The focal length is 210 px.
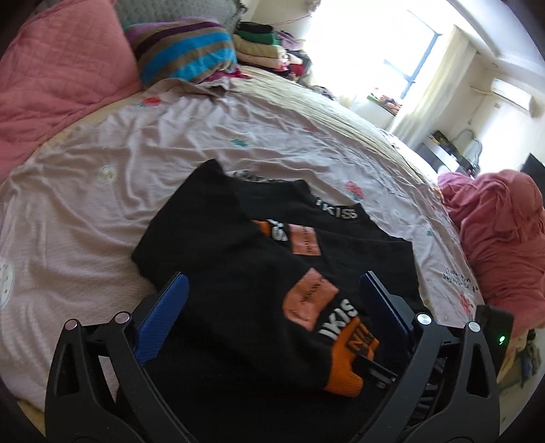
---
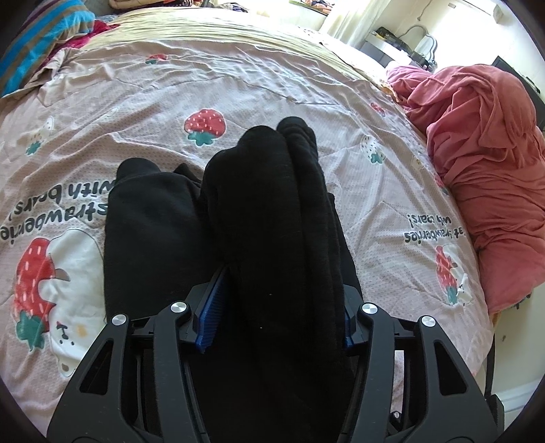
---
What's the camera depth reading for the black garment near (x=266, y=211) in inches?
Around 4.0in
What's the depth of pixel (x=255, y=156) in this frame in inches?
Around 4.3in
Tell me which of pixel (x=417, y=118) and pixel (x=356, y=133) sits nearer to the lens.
Pixel (x=356, y=133)
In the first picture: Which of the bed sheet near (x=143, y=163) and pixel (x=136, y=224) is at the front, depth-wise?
Pixel (x=136, y=224)
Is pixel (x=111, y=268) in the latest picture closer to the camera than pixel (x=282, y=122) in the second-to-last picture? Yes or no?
Yes
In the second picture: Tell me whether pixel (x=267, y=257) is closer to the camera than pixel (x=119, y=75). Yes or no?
Yes
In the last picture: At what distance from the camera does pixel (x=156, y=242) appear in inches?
Around 4.8in
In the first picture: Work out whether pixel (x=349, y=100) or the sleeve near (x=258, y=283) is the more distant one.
Pixel (x=349, y=100)
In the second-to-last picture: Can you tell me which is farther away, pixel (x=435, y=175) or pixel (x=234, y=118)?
Pixel (x=435, y=175)
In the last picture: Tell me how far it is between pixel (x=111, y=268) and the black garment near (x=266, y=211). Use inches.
Around 4.5in
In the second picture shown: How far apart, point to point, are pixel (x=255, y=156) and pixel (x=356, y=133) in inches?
Around 13.2in
